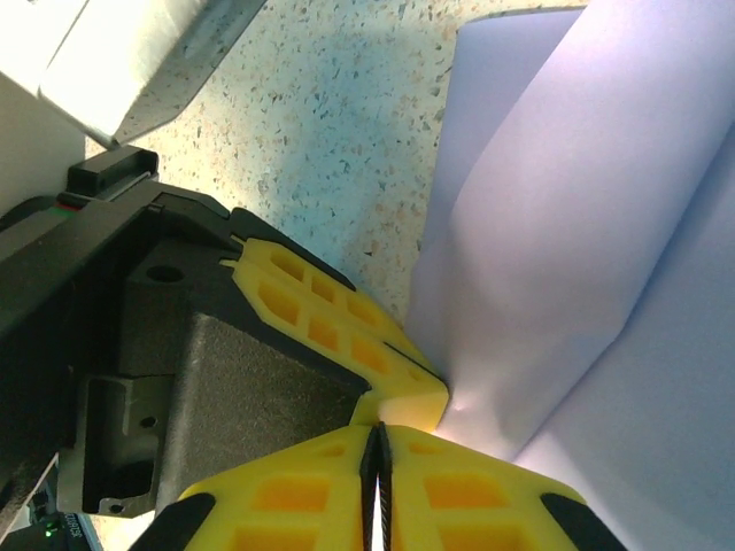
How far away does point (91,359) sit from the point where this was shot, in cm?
Looks like 8.2 cm.
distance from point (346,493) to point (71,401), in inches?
roughly 2.1 in
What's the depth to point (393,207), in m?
Approximately 0.131 m.
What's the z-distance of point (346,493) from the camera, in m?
Close to 0.063 m.
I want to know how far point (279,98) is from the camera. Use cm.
It's roughly 16.9 cm from the lens.
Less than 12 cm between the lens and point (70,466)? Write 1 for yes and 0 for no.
1
